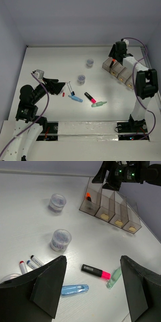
* **the light-blue marker near 75,289 sideways correction:** 62 mm left
* **left or right from the fingertips to the pale-green translucent tube near 114,277:** right
* **the pale-green translucent tube near 114,277 along-axis distance ahead of gripper:** 125 mm
* **end effector approach offset of the pink-and-black highlighter near 95,271:** 127 mm
* **end effector approach offset of the light-blue marker near 75,289:** 57 mm
